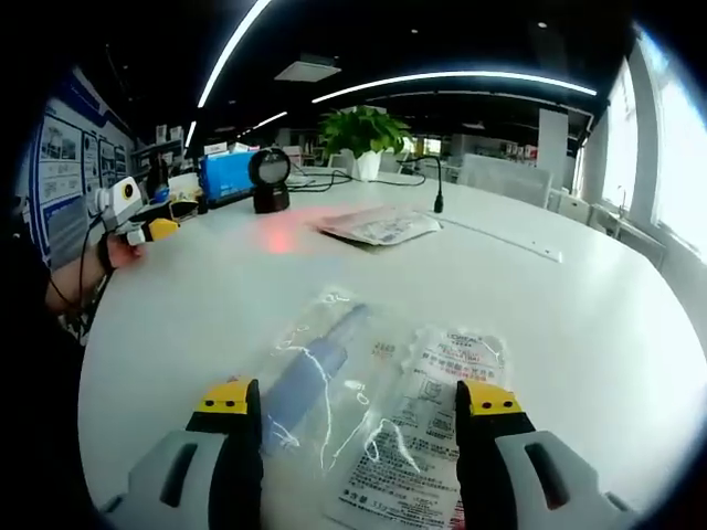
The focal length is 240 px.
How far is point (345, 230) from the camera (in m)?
0.314
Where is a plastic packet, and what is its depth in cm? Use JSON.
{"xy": [383, 225], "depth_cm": 32.5}
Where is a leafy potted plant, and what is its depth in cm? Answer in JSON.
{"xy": [367, 131], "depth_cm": 75.0}
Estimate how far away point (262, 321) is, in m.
0.167
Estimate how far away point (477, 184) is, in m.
0.952
